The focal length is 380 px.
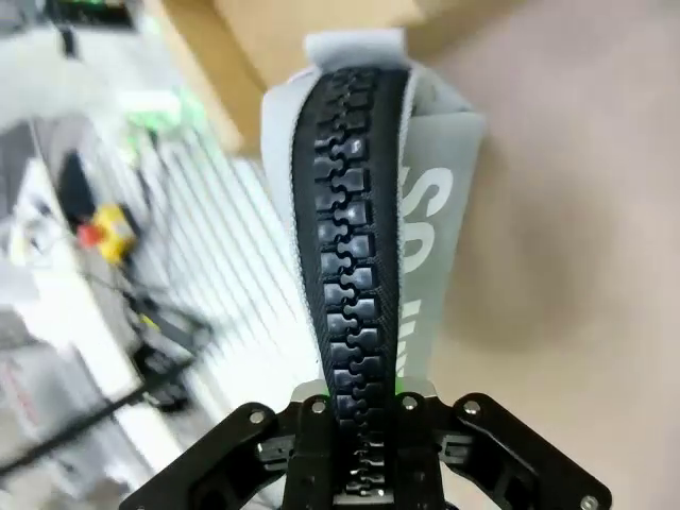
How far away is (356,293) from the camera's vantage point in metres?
0.090

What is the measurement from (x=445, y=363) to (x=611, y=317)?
0.131 m

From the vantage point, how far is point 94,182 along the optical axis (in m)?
0.690

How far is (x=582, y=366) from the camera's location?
0.236 metres

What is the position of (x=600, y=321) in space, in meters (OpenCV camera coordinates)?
(0.179, 0.041, 0.224)

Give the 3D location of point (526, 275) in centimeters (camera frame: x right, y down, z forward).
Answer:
(12.6, 0.9, 24.2)

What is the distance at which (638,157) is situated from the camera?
18.6cm

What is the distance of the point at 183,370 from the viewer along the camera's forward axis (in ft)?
1.590

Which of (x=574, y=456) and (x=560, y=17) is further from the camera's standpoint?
(x=574, y=456)

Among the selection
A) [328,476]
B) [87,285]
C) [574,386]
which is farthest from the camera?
[87,285]

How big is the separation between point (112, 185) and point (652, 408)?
2.810ft

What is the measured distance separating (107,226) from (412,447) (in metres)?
0.680

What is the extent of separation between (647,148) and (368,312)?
0.732ft

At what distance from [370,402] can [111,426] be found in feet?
2.991

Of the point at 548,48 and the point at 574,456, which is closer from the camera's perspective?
the point at 548,48

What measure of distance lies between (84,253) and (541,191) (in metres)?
0.752

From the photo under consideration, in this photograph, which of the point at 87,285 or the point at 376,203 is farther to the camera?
the point at 87,285

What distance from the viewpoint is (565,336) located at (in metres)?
0.238

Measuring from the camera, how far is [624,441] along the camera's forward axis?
0.749ft

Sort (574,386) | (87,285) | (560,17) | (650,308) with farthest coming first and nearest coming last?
(87,285)
(574,386)
(650,308)
(560,17)

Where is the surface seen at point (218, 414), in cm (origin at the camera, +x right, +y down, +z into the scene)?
(-23.3, 29.1, 67.7)

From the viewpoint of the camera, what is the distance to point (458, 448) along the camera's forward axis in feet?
0.324

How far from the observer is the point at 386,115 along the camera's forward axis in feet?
0.272
